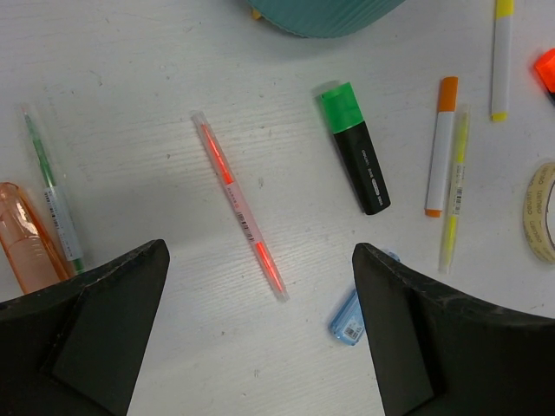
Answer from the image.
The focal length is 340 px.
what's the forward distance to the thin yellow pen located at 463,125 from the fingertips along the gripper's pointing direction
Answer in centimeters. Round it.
around 17 cm
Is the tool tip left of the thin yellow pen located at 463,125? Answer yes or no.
yes
